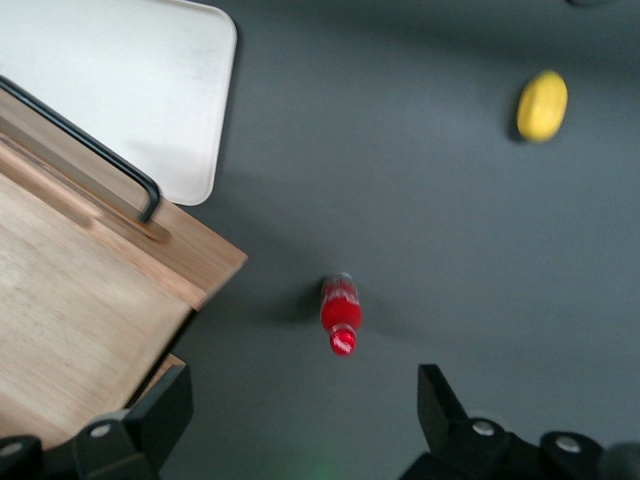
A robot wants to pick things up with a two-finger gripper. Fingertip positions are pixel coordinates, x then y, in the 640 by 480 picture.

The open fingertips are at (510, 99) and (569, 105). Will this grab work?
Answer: Yes

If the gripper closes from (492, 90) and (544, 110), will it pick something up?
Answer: No

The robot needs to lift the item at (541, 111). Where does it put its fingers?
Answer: [[511, 106], [566, 107]]

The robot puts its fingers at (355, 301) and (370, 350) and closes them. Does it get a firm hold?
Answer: No

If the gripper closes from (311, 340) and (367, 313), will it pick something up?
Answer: Yes

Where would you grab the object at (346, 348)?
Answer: [[317, 313], [371, 342]]

